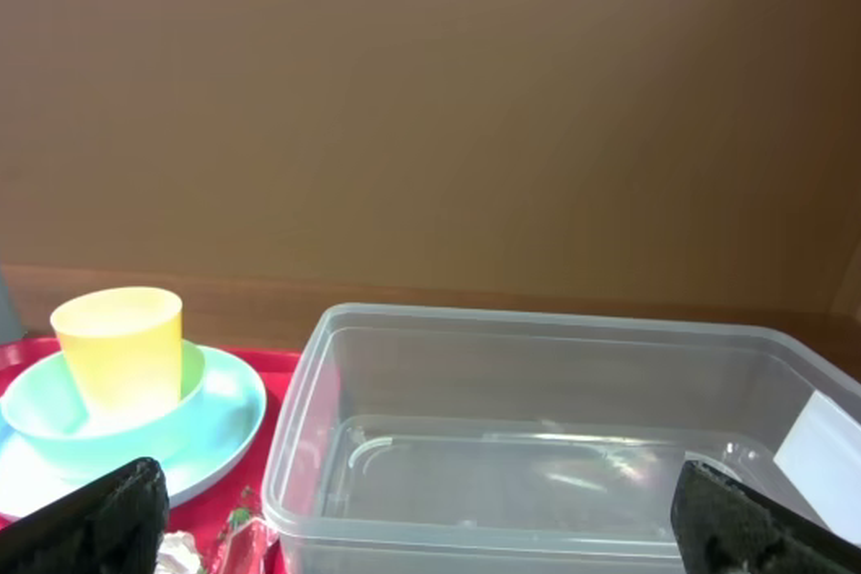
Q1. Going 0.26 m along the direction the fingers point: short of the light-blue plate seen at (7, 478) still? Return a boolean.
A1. False

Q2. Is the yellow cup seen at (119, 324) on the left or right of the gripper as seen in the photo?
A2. left

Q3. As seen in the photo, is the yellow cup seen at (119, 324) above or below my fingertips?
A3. Above

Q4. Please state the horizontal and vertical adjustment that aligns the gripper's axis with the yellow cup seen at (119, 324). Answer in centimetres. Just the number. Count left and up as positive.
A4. (+18.9, -8.4)

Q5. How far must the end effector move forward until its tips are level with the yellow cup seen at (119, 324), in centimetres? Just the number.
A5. 21.7

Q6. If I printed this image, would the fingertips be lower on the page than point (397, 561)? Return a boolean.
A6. False

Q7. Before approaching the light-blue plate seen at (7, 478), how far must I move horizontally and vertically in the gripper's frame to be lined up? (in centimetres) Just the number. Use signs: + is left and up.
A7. (+24.9, -16.2)

